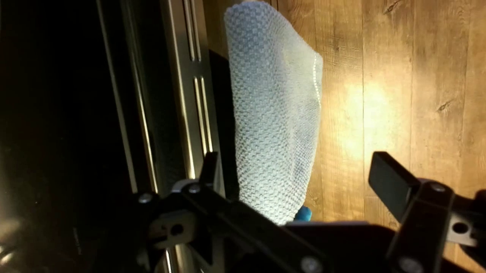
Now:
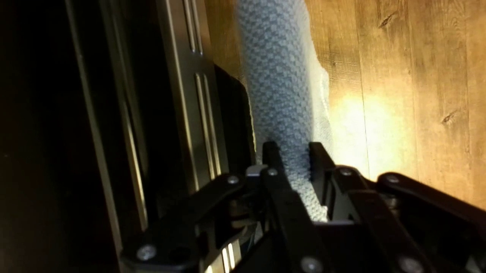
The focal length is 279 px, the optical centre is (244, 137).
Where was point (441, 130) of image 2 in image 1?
[436, 118]
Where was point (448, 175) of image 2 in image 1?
[438, 161]
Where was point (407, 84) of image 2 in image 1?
[407, 72]
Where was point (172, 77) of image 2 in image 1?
[174, 85]
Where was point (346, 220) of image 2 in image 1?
on the gripper
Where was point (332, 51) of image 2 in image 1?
[336, 35]
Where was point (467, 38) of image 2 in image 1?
[470, 28]
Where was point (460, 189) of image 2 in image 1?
[449, 175]
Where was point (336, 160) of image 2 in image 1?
[333, 142]
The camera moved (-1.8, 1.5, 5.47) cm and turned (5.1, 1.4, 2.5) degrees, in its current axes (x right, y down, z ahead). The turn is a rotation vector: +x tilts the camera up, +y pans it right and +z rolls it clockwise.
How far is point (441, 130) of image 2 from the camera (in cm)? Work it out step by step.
In image 1: (436, 118)
Lens distortion: small
Without the rotation = (436, 118) rotated by (-5.1, -1.4, -2.5) degrees = (425, 135)
Shift in x = 425 - 441 = -16 px
Pixels from centre = 425 - 244 = 181 px
Depth = (focal length * move right - pixels from centre * move ahead) / shift = (279 * (-1.8) - 181 * 5.47) / (-16) = (-502.2 - 990.07) / (-16) = -1492.27 / (-16) = 93.3 cm
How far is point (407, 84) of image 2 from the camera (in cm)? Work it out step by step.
In image 1: (407, 72)
Lens distortion: small
Without the rotation = (407, 72) rotated by (-5.1, -1.4, -2.5) degrees = (393, 92)
Shift in x = 393 - 407 = -14 px
Pixels from centre = 393 - 244 = 149 px
Depth = (focal length * move right - pixels from centre * move ahead) / shift = (279 * (-1.8) - 149 * 5.47) / (-14) = (-502.2 - 815.03) / (-14) = -1317.23 / (-14) = 94.1 cm
